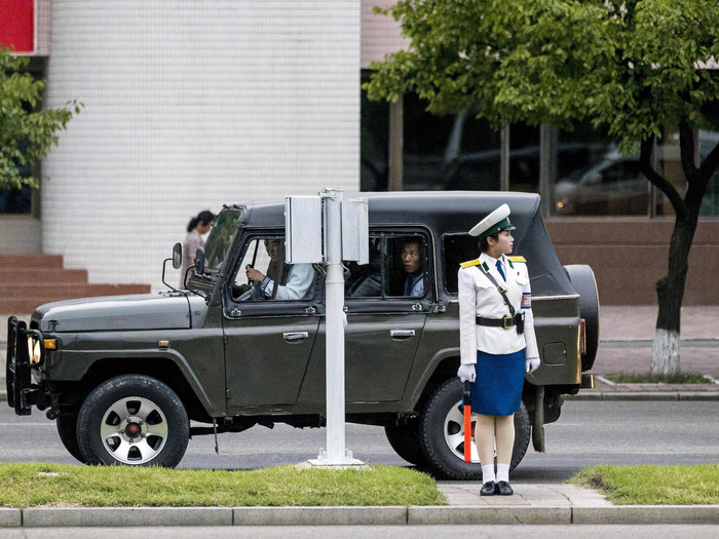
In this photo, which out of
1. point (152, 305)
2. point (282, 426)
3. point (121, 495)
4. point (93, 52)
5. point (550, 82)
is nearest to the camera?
point (121, 495)

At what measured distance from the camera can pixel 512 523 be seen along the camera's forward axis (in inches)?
631

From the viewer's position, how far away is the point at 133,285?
4576 cm

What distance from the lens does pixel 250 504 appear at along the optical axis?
52.3ft

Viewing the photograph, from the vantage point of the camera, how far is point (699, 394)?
30627 mm

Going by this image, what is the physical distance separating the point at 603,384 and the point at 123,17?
1583cm

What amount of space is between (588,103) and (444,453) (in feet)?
38.8

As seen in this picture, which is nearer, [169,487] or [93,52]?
[169,487]

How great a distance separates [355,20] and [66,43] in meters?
4.84

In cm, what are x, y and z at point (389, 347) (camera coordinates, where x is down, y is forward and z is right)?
(55, 1949, 21)

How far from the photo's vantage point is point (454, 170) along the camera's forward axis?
168 feet

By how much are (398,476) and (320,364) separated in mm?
2414

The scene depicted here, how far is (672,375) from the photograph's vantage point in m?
32.5

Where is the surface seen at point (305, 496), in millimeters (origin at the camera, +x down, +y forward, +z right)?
(1330, 16108, -316)

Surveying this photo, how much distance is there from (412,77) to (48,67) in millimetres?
12946

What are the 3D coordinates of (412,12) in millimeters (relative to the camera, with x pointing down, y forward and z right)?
(-3303, 35378, 680)

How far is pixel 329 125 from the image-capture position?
152ft

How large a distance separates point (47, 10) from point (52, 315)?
27.8 meters

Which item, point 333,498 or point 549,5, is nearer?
point 333,498

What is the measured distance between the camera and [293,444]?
23591mm

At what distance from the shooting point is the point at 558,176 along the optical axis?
5158 cm

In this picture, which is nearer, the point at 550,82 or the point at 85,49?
the point at 550,82

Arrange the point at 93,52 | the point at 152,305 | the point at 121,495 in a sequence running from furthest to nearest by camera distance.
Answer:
the point at 93,52 → the point at 152,305 → the point at 121,495
